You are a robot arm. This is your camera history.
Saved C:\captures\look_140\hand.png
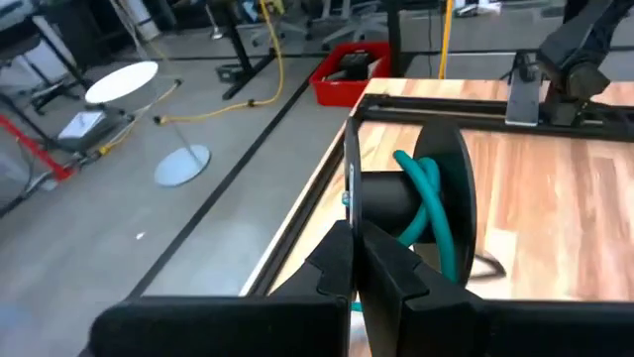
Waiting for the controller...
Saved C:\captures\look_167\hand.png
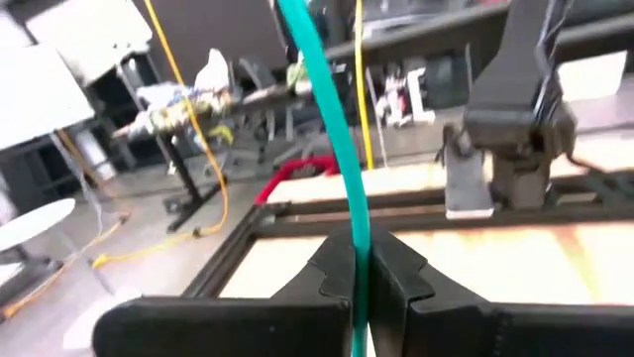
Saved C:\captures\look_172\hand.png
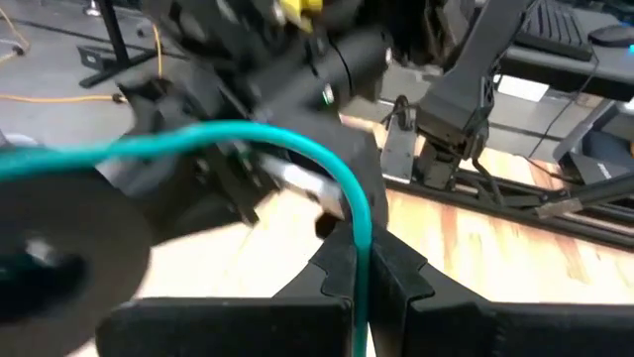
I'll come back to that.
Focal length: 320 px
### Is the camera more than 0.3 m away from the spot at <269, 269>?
Yes.

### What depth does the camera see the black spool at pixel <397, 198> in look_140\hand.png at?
Around 0.13 m.

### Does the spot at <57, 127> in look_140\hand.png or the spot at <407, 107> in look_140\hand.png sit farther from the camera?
The spot at <57, 127> in look_140\hand.png.

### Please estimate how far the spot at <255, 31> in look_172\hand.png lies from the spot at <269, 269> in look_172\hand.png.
Around 0.29 m.

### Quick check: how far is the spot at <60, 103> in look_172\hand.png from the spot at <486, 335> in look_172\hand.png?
Around 2.67 m.

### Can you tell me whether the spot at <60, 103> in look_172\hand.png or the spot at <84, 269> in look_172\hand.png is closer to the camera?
The spot at <84, 269> in look_172\hand.png.

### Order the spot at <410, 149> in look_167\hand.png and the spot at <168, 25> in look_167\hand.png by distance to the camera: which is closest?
The spot at <410, 149> in look_167\hand.png.

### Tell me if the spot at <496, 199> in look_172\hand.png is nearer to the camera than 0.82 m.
Yes.

